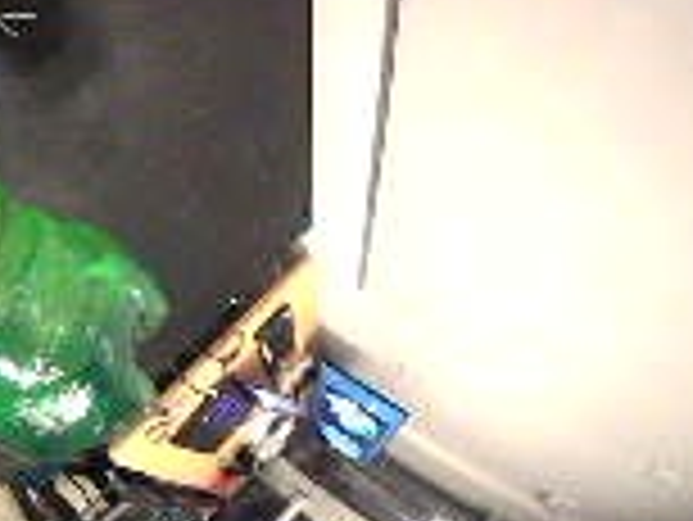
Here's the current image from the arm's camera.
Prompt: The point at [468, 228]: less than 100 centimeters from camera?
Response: yes

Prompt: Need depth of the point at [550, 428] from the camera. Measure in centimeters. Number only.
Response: 83.1

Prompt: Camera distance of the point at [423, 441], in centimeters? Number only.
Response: 140.1

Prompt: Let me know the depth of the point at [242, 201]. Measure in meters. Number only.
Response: 0.604

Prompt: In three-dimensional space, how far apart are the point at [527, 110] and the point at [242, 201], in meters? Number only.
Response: 0.485

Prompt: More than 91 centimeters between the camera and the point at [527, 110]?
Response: no

